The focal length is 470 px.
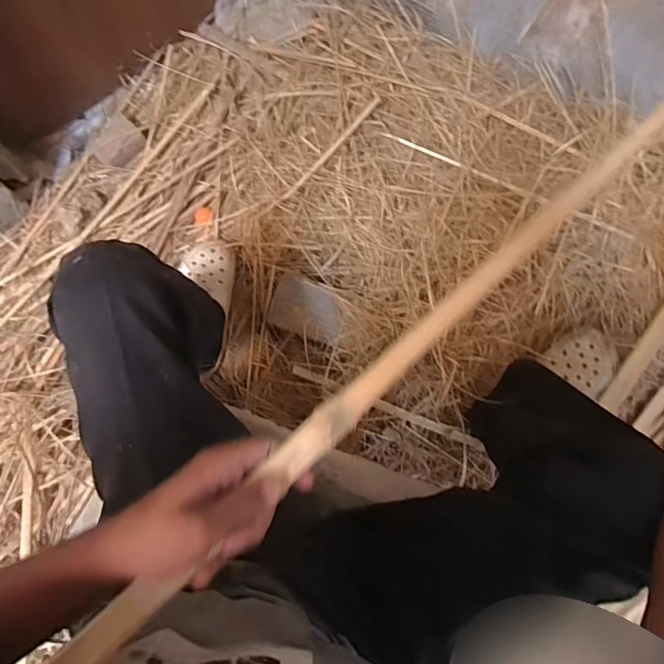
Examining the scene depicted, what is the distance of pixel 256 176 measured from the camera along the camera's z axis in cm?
97.0

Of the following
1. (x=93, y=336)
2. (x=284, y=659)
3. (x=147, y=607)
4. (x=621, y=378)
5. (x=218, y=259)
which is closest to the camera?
(x=147, y=607)

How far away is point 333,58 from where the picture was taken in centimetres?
98.4

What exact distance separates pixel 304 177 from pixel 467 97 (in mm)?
361

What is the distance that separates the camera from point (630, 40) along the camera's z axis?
723 mm

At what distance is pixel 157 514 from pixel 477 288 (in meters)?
0.289

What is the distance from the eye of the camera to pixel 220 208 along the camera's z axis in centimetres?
98.1

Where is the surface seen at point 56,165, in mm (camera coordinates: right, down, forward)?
(-614, -372, 1025)

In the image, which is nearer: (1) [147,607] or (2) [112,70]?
(1) [147,607]

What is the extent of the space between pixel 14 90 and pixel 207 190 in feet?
1.229

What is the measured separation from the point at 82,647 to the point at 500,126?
37.55 inches

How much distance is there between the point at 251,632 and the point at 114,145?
94.1 centimetres

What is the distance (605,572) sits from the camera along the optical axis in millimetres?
385

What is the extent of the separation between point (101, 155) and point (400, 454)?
859mm

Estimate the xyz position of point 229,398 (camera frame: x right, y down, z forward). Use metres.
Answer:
(-0.187, 0.118, 0.868)

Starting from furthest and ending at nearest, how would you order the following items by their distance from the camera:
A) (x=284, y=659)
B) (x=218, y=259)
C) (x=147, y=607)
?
(x=218, y=259) → (x=284, y=659) → (x=147, y=607)

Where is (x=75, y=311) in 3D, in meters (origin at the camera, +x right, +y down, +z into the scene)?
(-0.249, -0.021, 0.458)

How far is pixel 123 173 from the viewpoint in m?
0.985

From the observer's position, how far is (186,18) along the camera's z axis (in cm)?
101.8

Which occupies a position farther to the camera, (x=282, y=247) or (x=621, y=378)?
(x=282, y=247)

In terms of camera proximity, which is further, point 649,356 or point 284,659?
point 649,356

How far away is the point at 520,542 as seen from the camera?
44.5cm

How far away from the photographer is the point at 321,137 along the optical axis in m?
0.942
